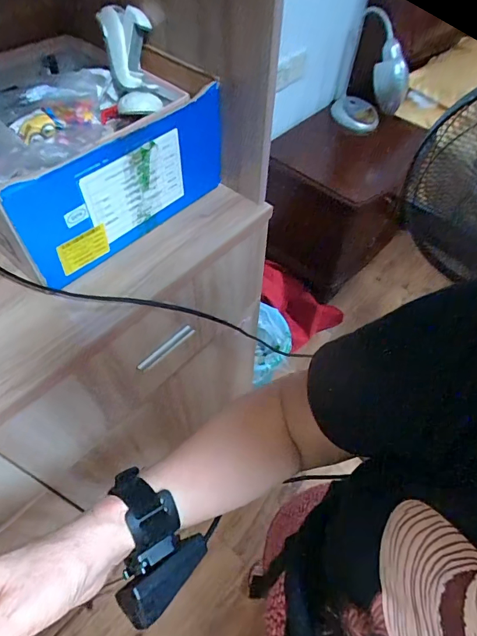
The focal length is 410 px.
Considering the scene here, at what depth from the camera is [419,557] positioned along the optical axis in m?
0.226

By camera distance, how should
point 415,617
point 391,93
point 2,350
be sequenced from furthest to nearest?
point 391,93 → point 2,350 → point 415,617

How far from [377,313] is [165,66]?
1333mm

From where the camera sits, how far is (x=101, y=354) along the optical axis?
531 millimetres

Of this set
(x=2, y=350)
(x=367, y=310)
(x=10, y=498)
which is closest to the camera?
(x=2, y=350)

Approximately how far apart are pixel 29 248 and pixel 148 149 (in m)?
0.181

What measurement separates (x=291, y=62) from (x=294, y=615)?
1.392 meters

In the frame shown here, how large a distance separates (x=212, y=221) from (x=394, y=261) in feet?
4.004

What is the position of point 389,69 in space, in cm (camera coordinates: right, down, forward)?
(48.7, -80.3, 133.7)

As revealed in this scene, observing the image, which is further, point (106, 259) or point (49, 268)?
point (106, 259)

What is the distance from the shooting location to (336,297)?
5.492 feet

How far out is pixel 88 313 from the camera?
0.515 meters

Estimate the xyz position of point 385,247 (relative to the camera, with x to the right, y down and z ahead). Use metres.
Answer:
(0.566, -0.272, 1.587)

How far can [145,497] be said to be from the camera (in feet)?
0.955

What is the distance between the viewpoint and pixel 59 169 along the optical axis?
42.6 centimetres

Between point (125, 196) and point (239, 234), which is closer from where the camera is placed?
point (125, 196)

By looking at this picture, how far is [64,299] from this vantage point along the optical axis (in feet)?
1.682

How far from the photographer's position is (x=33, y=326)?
0.499 m

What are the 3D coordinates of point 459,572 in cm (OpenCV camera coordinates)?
(11.2, 12.9, 20.6)

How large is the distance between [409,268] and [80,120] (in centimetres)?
145.3

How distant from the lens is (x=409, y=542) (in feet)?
0.760

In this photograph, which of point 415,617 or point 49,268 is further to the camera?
point 49,268

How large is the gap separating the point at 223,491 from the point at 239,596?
0.936 m
